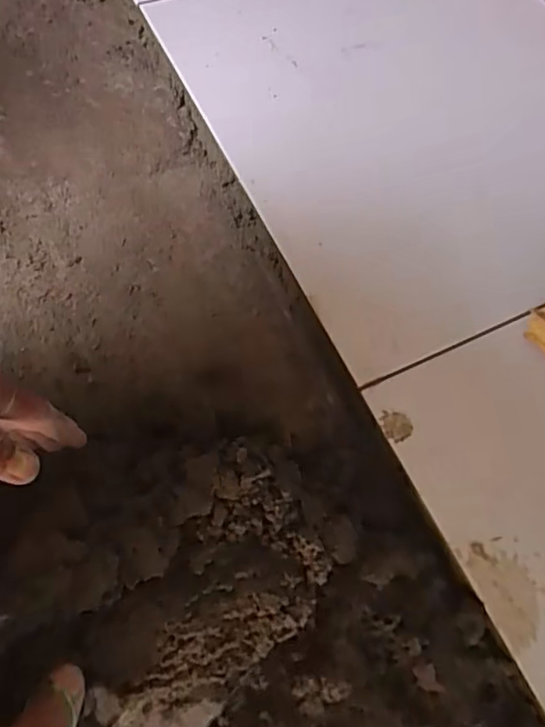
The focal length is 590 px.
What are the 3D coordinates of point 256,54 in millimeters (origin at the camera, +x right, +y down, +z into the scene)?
(-17, -349, 610)

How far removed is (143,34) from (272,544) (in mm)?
571

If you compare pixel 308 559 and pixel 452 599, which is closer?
pixel 308 559

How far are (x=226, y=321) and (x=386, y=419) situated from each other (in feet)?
0.504

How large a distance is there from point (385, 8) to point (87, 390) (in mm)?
552

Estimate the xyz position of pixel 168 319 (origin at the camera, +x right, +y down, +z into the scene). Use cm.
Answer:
(-9.6, -4.4, 52.6)

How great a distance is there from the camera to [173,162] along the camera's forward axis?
0.586 meters

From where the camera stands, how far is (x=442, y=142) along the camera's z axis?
67.0 cm

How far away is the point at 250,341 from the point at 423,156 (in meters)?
0.321

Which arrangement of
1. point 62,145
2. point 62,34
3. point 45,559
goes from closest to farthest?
point 45,559
point 62,145
point 62,34

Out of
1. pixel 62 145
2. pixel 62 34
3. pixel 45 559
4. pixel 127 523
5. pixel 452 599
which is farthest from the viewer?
pixel 62 34

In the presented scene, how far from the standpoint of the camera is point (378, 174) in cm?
67.5

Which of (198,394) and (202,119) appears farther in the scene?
(202,119)

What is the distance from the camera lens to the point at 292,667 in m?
0.425

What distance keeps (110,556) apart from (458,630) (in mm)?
248

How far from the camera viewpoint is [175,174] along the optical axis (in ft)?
1.907

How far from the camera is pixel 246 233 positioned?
1.873 ft

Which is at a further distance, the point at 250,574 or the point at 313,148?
the point at 313,148

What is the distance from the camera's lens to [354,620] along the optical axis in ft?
1.493

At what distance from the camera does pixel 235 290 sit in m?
0.547

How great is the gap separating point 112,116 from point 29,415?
0.369m

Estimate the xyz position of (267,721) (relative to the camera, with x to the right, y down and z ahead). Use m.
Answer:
(-0.009, 0.204, 0.413)

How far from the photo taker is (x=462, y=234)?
0.698m
